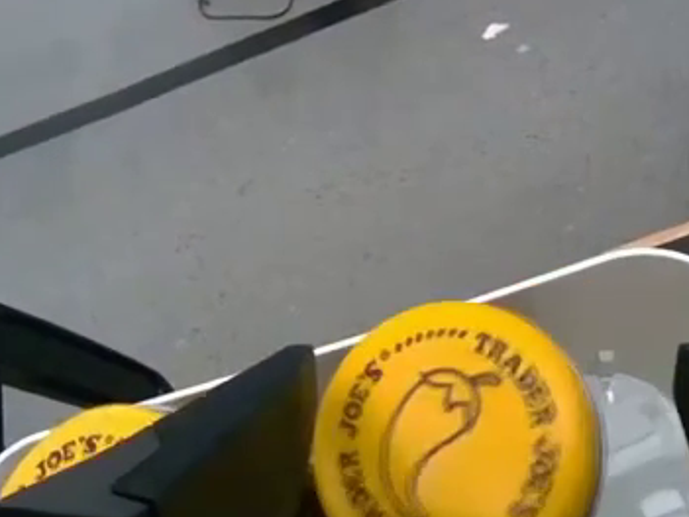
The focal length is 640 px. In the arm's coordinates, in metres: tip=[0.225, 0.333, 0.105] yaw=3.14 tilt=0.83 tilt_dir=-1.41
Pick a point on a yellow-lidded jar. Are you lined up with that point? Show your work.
Yellow-lidded jar: pixel (456, 451)
Where the gripper would land if lowered vertically: (489, 380)
Gap right in the picture ≈ -0.005 m
Gap up in the picture ≈ -0.012 m
Picture right, in the arm's axes = (cos(yaw), sin(yaw)) = (cos(3.14), sin(3.14)) = (-1.000, 0.002)
Picture up, in the arm's axes = (-sin(yaw), cos(yaw)) = (-0.002, -1.000)
Move = gap right × picture right + gap up × picture up = -0.005 × (-1.000, 0.002) + (-0.012) × (-0.002, -1.000) = (0.005, 0.012) m
Target = tip + move = (0.225, 0.333) + (0.005, 0.012) = (0.230, 0.345) m
Length of the move = √(0.005² + 0.012²) = 0.013 m
Lined up (within 0.02 m)? 0.013 < 0.02, so yes
